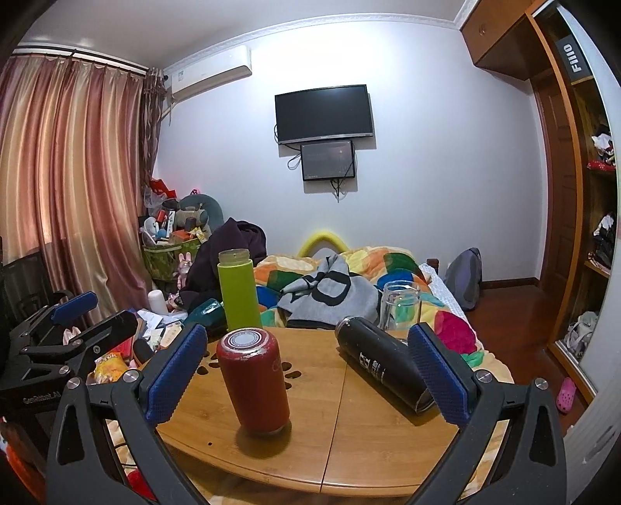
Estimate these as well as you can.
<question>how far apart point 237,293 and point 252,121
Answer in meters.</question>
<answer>1.88</answer>
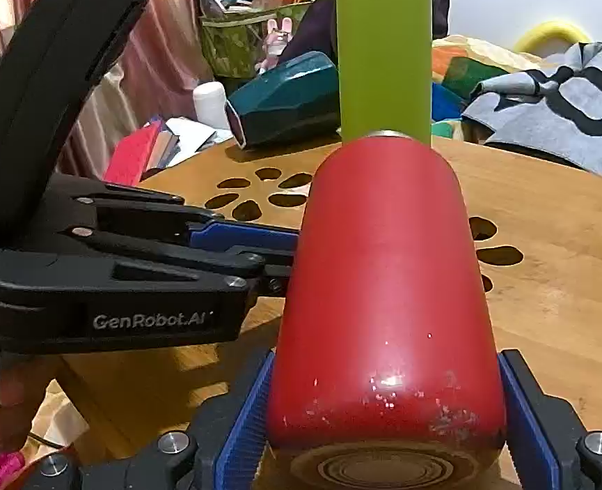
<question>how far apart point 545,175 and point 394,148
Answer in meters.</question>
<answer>0.20</answer>
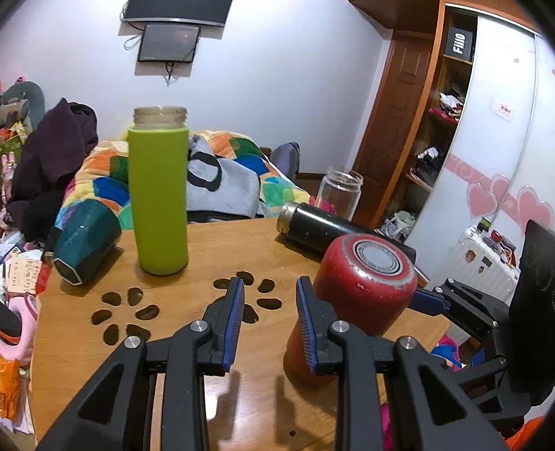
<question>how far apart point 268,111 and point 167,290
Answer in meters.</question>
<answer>1.86</answer>
